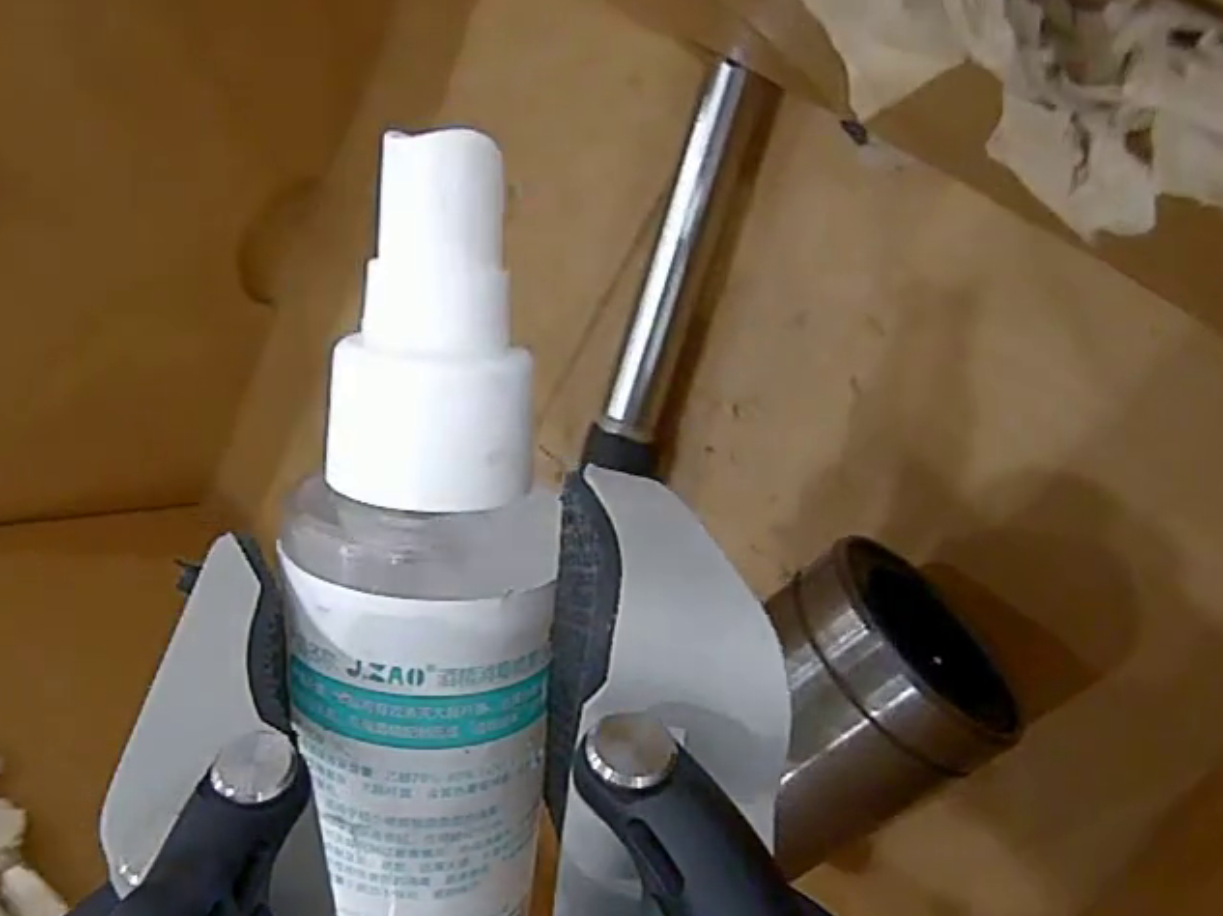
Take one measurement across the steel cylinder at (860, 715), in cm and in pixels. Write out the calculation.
Real size ≈ 4.9 cm
Opposite edges: (784, 587), (913, 804)
Size in the image = √((913 - 784)² + (804 - 587)²) = 252 px
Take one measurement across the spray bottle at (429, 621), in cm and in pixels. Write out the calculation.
Real size ≈ 3.1 cm
Opposite edges: (290, 621), (549, 621)
Size in the image = 549 - 290 = 259 px
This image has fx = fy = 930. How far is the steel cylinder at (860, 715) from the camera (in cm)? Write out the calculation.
Distance = focal length · real size / size in the image = 930 · 4.9 / 252 = 18.1 cm
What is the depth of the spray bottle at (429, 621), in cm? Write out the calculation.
Distance = focal length · real size / size in the image = 930 · 3.1 / 259 = 11.1 cm
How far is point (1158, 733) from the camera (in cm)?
18.6
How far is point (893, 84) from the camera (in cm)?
7.8
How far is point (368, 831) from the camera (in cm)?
11.6
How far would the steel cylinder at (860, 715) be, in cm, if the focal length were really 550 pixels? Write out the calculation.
Distance = focal length · real size / size in the image = 550 · 4.9 / 252 = 10.7 cm
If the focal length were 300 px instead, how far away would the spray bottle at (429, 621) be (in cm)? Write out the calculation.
Distance = focal length · real size / size in the image = 300 · 3.1 / 259 = 3.6 cm
